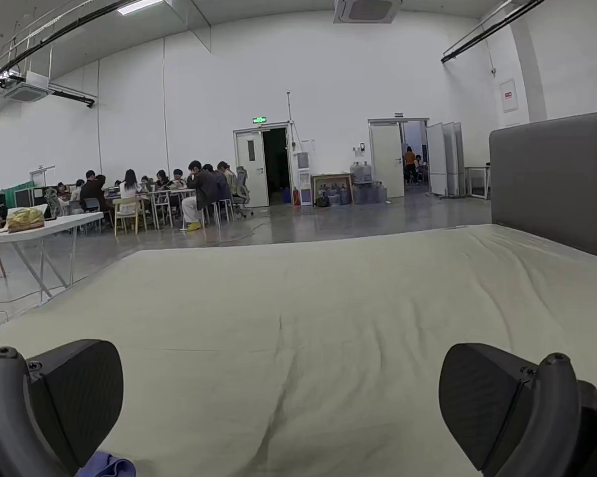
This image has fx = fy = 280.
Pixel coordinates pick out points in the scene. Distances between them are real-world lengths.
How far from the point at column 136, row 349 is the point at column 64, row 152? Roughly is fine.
about 10.0 m
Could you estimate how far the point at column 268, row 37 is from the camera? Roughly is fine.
about 6.2 m
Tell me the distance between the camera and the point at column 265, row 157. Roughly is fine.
about 7.3 m
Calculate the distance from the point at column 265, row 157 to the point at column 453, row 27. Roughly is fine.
about 7.0 m
